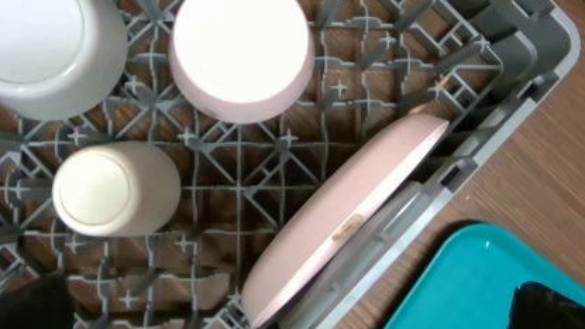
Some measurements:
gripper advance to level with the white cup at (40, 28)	244 millimetres
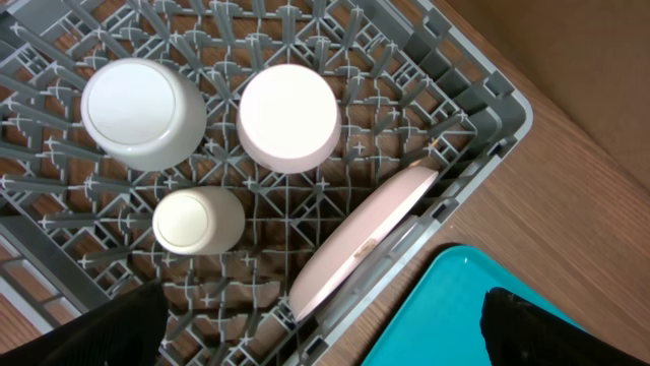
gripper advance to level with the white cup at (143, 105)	244 millimetres
